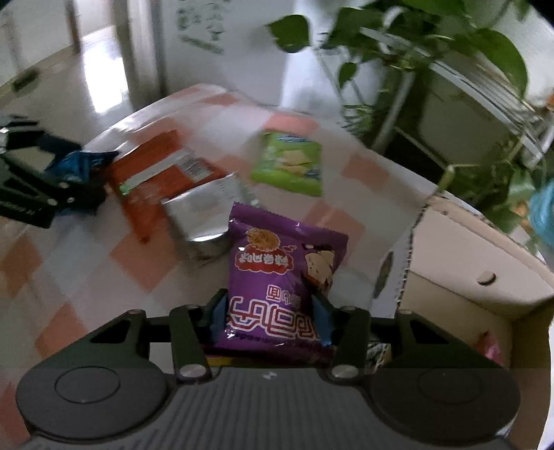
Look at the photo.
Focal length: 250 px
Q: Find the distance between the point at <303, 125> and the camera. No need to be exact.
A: The point at <303, 125> sits about 11 in away.
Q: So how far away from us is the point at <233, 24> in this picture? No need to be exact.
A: Approximately 11 in.
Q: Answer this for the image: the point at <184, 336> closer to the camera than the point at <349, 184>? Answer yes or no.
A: yes
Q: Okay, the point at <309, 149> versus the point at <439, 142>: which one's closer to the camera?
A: The point at <309, 149> is closest.
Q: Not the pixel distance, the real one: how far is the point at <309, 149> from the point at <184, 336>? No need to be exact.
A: My estimate is 9 in.
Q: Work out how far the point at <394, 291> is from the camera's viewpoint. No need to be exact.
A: I'd estimate 5 in.
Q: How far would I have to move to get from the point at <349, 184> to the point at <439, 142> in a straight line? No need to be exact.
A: I get 12 in.
